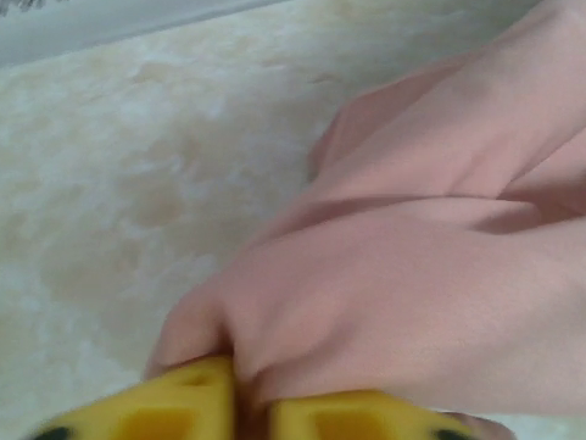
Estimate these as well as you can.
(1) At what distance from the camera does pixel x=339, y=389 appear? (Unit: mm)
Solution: 77 mm.
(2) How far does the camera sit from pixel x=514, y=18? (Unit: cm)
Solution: 43.8 cm.
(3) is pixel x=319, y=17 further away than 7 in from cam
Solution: Yes.
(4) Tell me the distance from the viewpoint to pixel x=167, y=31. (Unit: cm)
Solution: 44.5 cm.
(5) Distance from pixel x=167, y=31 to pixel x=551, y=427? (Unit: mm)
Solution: 426 mm.
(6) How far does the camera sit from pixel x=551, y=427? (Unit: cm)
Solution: 27.0 cm.
